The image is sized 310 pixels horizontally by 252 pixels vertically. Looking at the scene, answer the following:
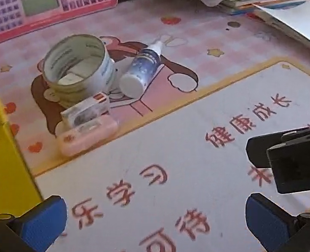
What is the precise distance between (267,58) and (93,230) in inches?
14.37

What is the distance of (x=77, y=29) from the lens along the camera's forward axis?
1.807ft

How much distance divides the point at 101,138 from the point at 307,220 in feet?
0.873

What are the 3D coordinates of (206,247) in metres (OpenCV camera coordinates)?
(0.043, 0.100, 0.246)

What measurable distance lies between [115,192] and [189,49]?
28.4cm

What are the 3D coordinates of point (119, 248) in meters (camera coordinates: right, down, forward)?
(-0.030, 0.101, 0.247)

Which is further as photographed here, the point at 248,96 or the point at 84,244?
the point at 248,96

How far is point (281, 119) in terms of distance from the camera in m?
0.360

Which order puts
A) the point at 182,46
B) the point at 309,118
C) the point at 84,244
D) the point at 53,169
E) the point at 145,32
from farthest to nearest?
the point at 145,32 > the point at 182,46 > the point at 309,118 > the point at 53,169 > the point at 84,244

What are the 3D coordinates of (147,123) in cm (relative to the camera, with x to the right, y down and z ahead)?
(-0.9, -0.3, 36.0)

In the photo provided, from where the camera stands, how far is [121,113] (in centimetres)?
37.2

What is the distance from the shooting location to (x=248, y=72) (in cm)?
43.7

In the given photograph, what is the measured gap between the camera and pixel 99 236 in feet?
0.836

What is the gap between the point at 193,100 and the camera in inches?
15.28

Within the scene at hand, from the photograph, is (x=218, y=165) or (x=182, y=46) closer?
(x=218, y=165)

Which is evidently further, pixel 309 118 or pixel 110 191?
pixel 309 118

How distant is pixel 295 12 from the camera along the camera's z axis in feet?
1.897

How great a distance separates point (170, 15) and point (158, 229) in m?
0.446

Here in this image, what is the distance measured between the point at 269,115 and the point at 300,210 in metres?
0.135

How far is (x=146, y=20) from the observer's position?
0.571m

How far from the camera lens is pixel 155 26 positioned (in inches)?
21.52

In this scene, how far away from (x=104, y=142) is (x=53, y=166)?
6.1 centimetres

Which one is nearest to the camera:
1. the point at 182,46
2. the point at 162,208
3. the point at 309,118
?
the point at 162,208
